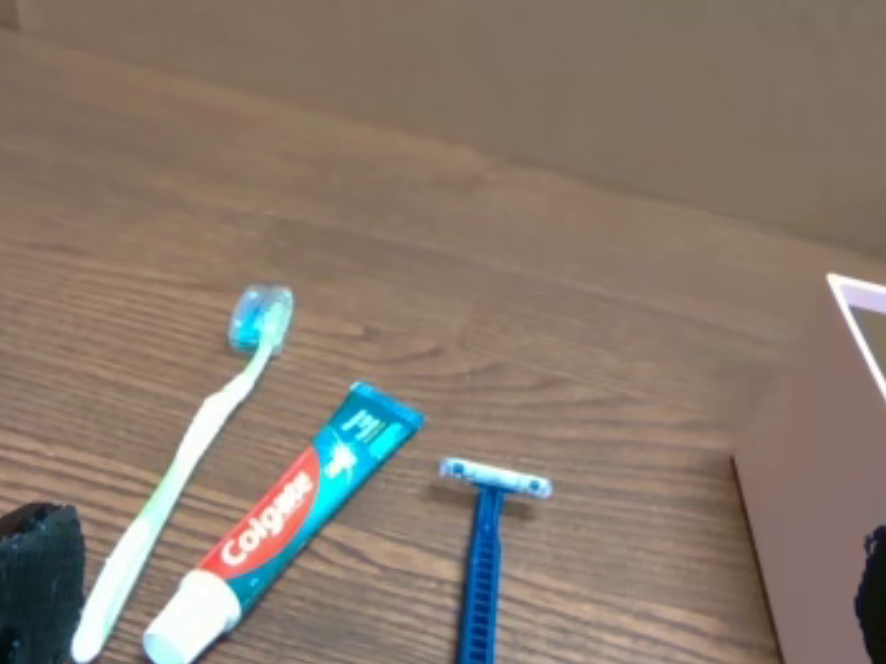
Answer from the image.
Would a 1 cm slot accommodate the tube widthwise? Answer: no
